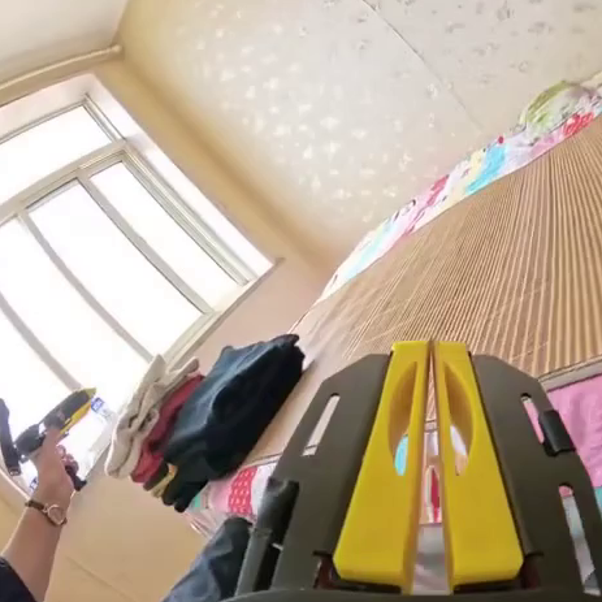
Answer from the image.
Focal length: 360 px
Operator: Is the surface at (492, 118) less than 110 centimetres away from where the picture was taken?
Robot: Nope
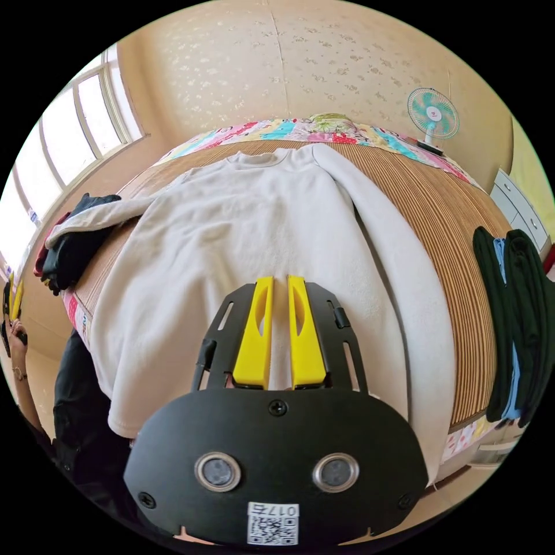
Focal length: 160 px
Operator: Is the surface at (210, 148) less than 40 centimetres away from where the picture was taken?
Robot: Nope
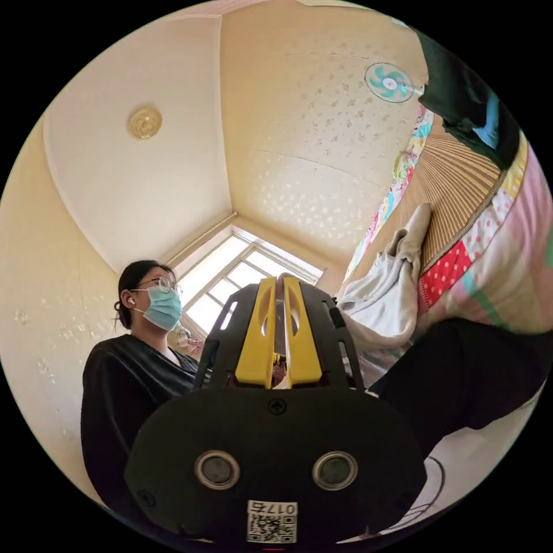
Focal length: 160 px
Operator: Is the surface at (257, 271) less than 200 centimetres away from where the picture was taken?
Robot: Nope
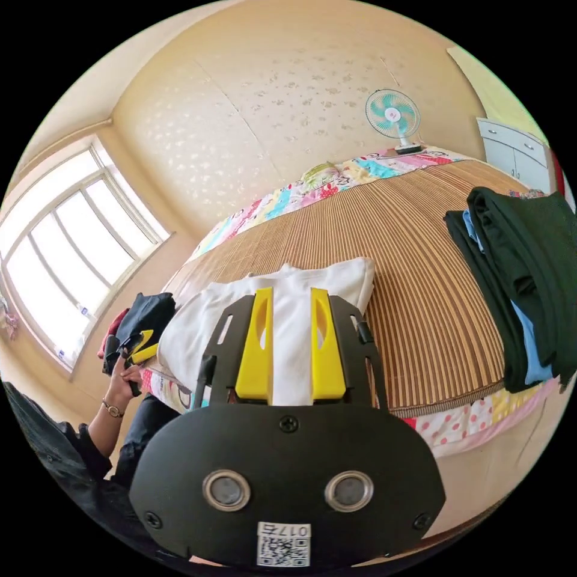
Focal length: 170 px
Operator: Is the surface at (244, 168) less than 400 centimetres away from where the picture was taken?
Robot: Yep
